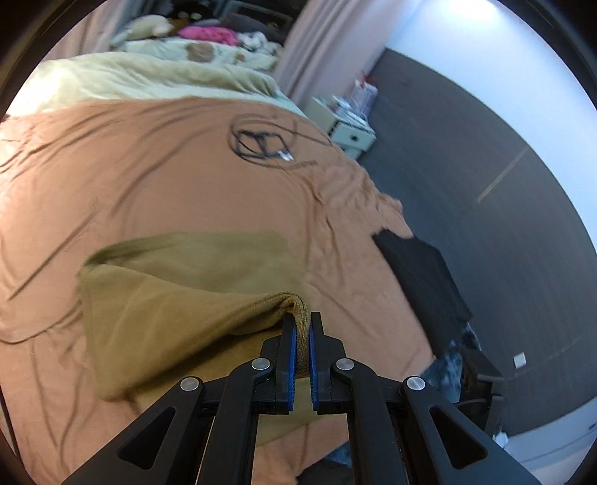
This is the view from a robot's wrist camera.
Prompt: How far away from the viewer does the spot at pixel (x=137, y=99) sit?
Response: approx. 0.477 metres

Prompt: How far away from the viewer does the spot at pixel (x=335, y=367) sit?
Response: approx. 0.076 metres

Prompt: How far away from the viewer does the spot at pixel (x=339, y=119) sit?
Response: approx. 1.266 metres

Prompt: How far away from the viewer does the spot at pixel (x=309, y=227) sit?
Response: approx. 0.482 metres

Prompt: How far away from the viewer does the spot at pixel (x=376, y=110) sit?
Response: approx. 1.403 metres

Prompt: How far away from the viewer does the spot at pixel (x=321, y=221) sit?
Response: approx. 0.511 metres

